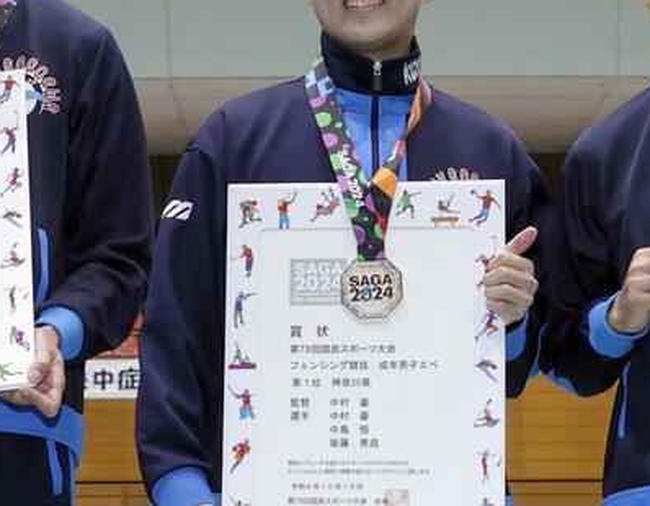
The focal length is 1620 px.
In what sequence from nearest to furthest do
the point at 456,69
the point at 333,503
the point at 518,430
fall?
1. the point at 333,503
2. the point at 456,69
3. the point at 518,430

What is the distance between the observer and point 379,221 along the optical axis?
2.33m

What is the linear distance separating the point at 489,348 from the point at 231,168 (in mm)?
497

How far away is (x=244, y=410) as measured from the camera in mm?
2313

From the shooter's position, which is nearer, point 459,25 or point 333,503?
point 333,503

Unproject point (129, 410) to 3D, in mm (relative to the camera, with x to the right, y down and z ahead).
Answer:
(-1937, 1566, 16157)

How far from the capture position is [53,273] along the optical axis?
8.05 feet

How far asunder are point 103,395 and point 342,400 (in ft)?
45.9

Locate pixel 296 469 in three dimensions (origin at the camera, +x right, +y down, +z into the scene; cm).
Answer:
(-4, 30, 228)

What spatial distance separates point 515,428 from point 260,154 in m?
13.8

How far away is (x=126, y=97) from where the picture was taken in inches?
101

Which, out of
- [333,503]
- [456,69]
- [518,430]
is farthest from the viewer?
[518,430]

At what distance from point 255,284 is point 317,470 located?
11.3 inches

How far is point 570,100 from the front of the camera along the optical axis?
46.9ft

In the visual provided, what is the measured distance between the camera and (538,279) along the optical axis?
2551mm

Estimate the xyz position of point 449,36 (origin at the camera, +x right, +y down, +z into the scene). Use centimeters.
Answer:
(99, -172, 1291)

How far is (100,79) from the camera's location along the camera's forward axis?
2.53m

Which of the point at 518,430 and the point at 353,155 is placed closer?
the point at 353,155

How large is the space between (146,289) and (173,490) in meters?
0.36

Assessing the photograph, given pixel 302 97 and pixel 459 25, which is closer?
pixel 302 97

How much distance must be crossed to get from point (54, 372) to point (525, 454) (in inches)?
550

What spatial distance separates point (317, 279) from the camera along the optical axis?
234cm

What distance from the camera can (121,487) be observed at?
15932mm
